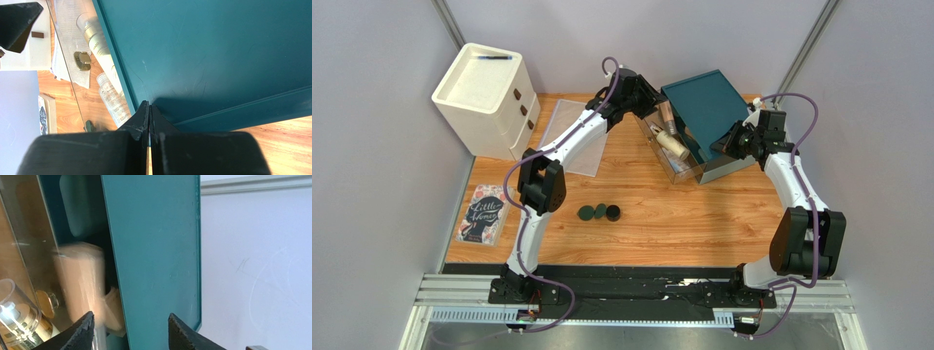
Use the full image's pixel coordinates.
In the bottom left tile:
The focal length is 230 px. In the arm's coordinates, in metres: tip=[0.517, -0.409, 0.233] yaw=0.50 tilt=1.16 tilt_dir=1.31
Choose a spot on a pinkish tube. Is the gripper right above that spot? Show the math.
Pinkish tube: pixel (80, 286)
Spot straight below the gripper: (33, 299)
Error right in the picture ~ 0.047 m
Error up in the picture ~ 0.007 m
Picture right, in the arm's axes = (cos(yaw), sin(yaw)) = (cos(0.50), sin(0.50)) = (0.878, 0.479)
Picture up, in the arm's axes = (-sin(yaw), cos(yaw)) = (-0.479, 0.878)
Move = error right * picture right + error up * picture up = 0.047 * (0.878, 0.479) + 0.007 * (-0.479, 0.878) = (0.038, 0.029) m
Goal = tip + move = (0.517, -0.409) + (0.038, 0.029) = (0.555, -0.380) m
Length of the move = sqrt(0.038**2 + 0.029**2) = 0.048 m
Lined up (within 0.02 m)? 0.048 >= 0.02, so no
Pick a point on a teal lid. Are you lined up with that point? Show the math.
Teal lid: pixel (152, 238)
Spot straight below the gripper: (33, 299)
Error right in the picture ~ 0.115 m
Error up in the picture ~ 0.059 m
Picture right, in the arm's axes = (cos(yaw), sin(yaw)) = (cos(0.50), sin(0.50)) = (0.878, 0.479)
Picture up, in the arm's axes = (-sin(yaw), cos(yaw)) = (-0.479, 0.878)
Move = error right * picture right + error up * picture up = 0.115 * (0.878, 0.479) + 0.059 * (-0.479, 0.878) = (0.073, 0.107) m
Goal = tip + move = (0.517, -0.409) + (0.073, 0.107) = (0.590, -0.302) m
Length of the move = sqrt(0.073**2 + 0.107**2) = 0.130 m
Lined up (within 0.02 m)? 0.130 >= 0.02, so no
